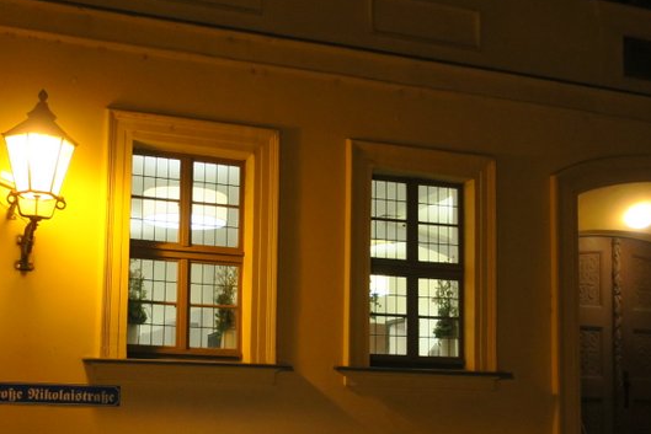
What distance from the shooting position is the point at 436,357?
1012cm

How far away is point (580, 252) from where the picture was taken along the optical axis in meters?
12.1

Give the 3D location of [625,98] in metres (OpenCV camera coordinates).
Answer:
(3.00, -1.18, 11.25)

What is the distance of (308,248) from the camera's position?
965 centimetres

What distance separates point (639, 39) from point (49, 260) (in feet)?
20.8

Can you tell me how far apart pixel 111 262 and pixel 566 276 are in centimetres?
430

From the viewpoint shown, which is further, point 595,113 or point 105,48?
point 595,113

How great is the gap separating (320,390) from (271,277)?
3.41ft

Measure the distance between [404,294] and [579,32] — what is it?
3300mm

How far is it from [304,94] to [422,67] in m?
1.20

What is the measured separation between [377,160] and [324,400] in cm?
221

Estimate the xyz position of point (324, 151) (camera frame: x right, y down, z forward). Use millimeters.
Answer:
(-6, -561, 9892)

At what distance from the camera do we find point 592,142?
1105 cm

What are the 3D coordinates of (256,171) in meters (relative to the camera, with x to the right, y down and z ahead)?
(-0.58, -0.38, 9.65)

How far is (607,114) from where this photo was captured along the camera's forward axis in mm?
11179

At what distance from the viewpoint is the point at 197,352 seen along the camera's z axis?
9237mm

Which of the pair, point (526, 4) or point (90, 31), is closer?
point (90, 31)

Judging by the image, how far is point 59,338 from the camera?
28.7ft

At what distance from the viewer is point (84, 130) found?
916 centimetres

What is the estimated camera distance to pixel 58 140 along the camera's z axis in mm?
8555

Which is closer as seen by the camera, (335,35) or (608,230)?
(335,35)
